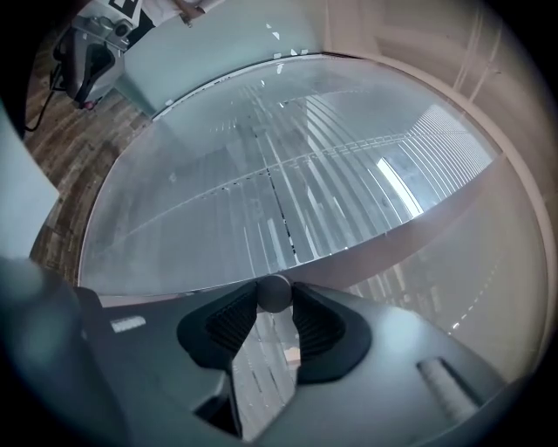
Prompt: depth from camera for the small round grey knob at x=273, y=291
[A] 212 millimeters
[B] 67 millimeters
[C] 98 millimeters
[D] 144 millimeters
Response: C

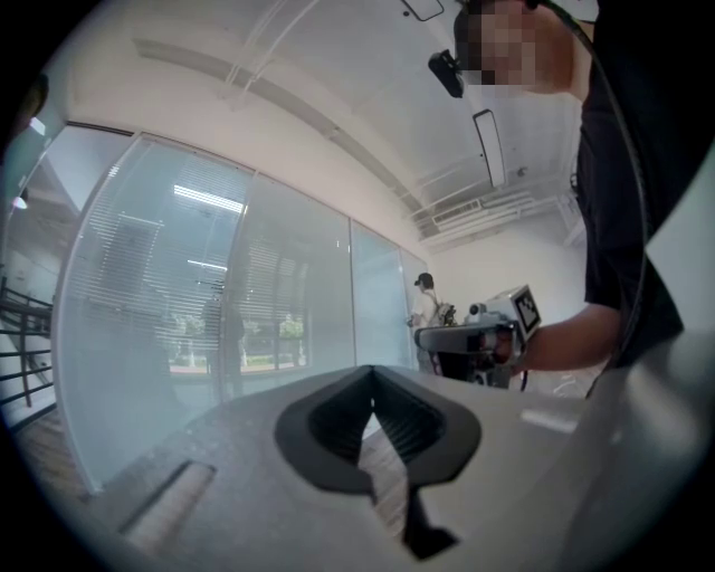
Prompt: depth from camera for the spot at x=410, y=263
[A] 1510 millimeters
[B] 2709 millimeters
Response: B

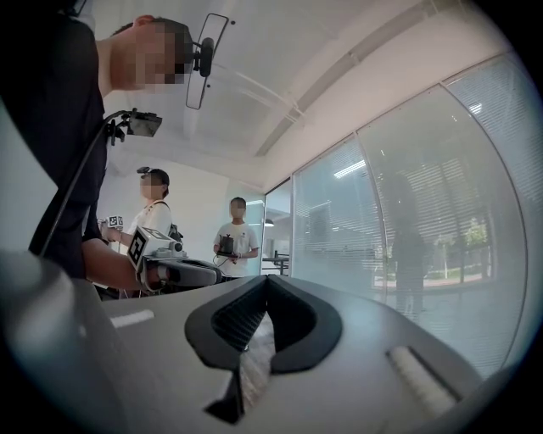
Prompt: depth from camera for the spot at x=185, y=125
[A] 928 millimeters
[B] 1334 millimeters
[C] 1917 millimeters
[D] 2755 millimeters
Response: C

